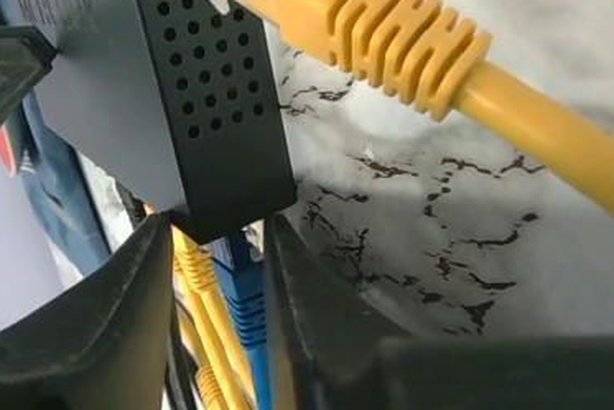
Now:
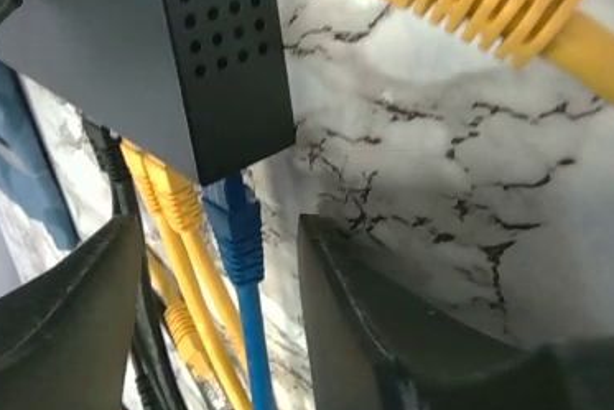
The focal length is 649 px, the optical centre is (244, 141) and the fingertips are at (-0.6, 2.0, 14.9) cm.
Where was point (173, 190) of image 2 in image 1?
[189, 249]
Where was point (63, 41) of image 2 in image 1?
[88, 107]
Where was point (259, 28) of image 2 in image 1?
[253, 90]
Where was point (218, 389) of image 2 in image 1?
out of view
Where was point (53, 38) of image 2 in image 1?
[80, 102]
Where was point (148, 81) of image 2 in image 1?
[150, 142]
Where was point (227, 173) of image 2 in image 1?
[228, 231]
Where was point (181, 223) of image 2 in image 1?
[199, 283]
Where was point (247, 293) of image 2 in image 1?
[256, 356]
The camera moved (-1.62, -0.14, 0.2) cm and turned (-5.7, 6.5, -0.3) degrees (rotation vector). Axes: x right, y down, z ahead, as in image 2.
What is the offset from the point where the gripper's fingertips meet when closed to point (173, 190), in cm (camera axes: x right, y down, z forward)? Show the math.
Same point in image 1: (189, 249)
Lens distortion: small
Corrected for the turn = (189, 249) rotated by (5.7, -6.5, 0.3) degrees = (114, 184)
Parallax in x = 114 - 173 = -59 px
Pixels from centre = 114 - 244 = -130 px
Depth = (focal length · move right - pixels from centre · move ahead) / parallax = (649 · (-1.62) - (-130) · 0.2) / (-59) = (-1051.38 - (-26)) / (-59) = -1025.38 / (-59) = 17.4 cm
Right of the camera = (x - centre x) · depth / focal length = (173 - 244) · 17.4 / 649 = -1.9 cm
Down from the camera = (y - centre y) · depth / focal length = (190 - 141) · 17.4 / 649 = 1.3 cm
From the fingertips = (right, down, depth) - fingertips = (-1.9, 1.3, 17.4) - (-0.6, 2.0, 14.9) = (-1.3, -0.7, 2.5) cm
Would the fingertips close on that exact spot? no
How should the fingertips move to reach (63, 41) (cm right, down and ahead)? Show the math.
Same point in image 1: (88, 107)
Lens distortion: small
Corrected for the turn = (88, 107) rotated by (5.7, -6.5, 0.3) degrees = (6, 38)
Parallax in x = 6 - 63 = -57 px
Pixels from centre = 6 - 244 = -238 px
Depth = (focal length · move right - pixels from centre · move ahead) / parallax = (649 · (-1.62) - (-238) · 0.2) / (-57) = (-1051.38 - (-47.6)) / (-57) = -1003.78 / (-57) = 17.6 cm
Right of the camera = (x - centre x) · depth / focal length = (63 - 244) · 17.6 / 649 = -4.9 cm
Down from the camera = (y - centre y) · depth / focal length = (41 - 141) · 17.6 / 649 = -2.7 cm
From the fingertips = (right, down, depth) - fingertips = (-4.9, -2.7, 17.6) - (-0.6, 2.0, 14.9) = (-4.3, -4.7, 2.7) cm
Would the fingertips close on that exact spot? no
